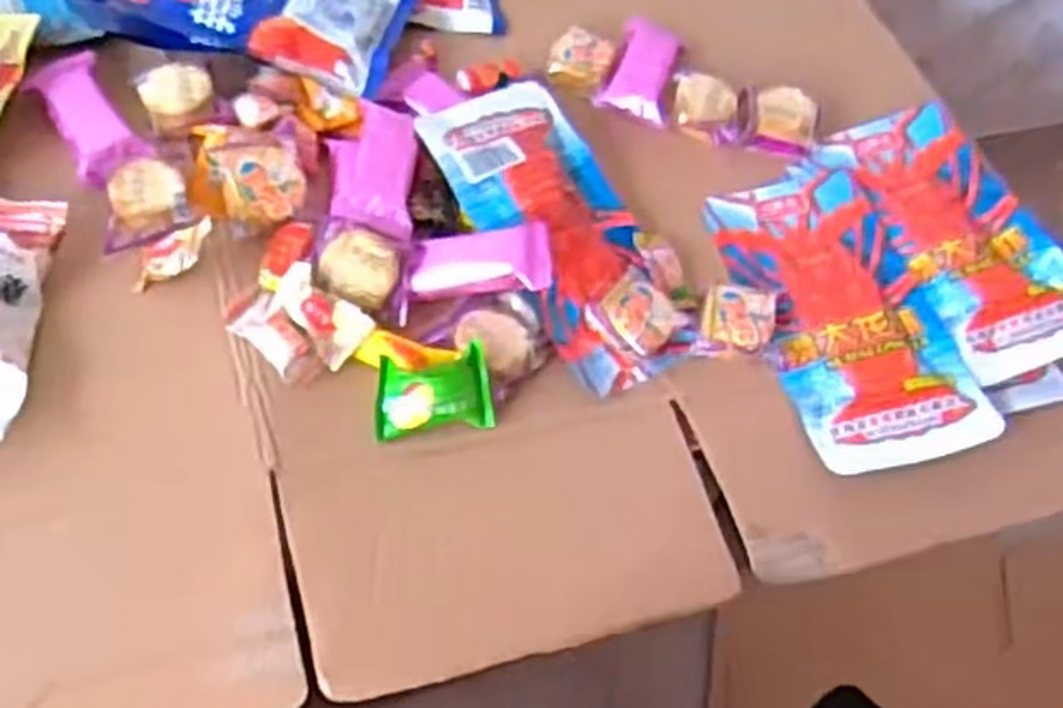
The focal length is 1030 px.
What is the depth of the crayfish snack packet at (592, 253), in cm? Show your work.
Opposite edges: (470, 97), (659, 370)
Actual size ~ 19.3 cm
Size in pixels = sqrt((659 - 470)**2 + (370 - 97)**2) = 332 px
Distance from the camera = focal length * actual size / size in pixels = 1030 * 19.3 / 332 = 59.9 cm
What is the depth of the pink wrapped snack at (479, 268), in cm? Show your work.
Opposite edges: (409, 269), (551, 256)
Actual size ~ 7.8 cm
Size in pixels = sqrt((551 - 409)**2 + (269 - 256)**2) = 143 px
Distance from the camera = focal length * actual size / size in pixels = 1030 * 7.8 / 143 = 56.2 cm
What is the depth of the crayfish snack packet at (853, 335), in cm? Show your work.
Opposite edges: (783, 172), (934, 461)
Actual size ~ 18.8 cm
Size in pixels = sqrt((934 - 783)**2 + (461 - 172)**2) = 326 px
Distance from the camera = focal length * actual size / size in pixels = 1030 * 18.8 / 326 = 59.4 cm
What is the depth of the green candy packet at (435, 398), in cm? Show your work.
Opposite edges: (374, 401), (492, 385)
Actual size ~ 6.0 cm
Size in pixels = sqrt((492 - 374)**2 + (401 - 385)**2) = 119 px
Distance from the camera = focal length * actual size / size in pixels = 1030 * 6.0 / 119 = 51.9 cm
